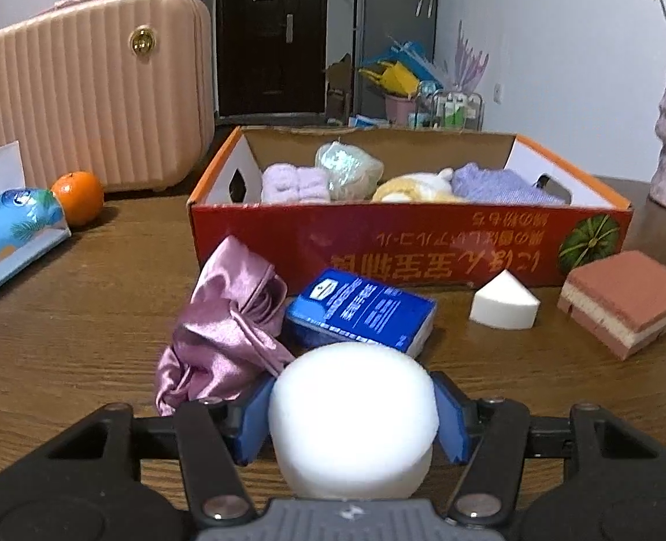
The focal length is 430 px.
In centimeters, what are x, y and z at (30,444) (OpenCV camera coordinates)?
(-16.3, 9.2, 17.6)

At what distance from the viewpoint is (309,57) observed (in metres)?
4.259

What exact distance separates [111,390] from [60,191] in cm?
26.2

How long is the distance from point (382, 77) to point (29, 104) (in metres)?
2.470

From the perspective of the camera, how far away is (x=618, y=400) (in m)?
0.205

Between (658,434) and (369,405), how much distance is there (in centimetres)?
19.0

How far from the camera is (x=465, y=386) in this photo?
0.224 meters

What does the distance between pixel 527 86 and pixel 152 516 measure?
1.722 meters

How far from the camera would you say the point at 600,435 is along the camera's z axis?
0.081 meters

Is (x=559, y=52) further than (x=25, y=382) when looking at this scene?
Yes

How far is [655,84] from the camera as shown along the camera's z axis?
0.736 metres

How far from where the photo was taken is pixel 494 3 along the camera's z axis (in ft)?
5.283

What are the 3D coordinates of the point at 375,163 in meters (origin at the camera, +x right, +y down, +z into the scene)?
(0.042, -0.107, 0.423)

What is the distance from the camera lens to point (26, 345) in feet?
0.797

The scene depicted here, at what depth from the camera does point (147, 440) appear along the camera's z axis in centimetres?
9.2

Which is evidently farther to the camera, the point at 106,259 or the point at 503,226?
the point at 106,259

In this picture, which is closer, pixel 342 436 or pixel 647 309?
pixel 342 436

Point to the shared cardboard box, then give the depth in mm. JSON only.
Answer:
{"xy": [407, 241], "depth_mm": 277}
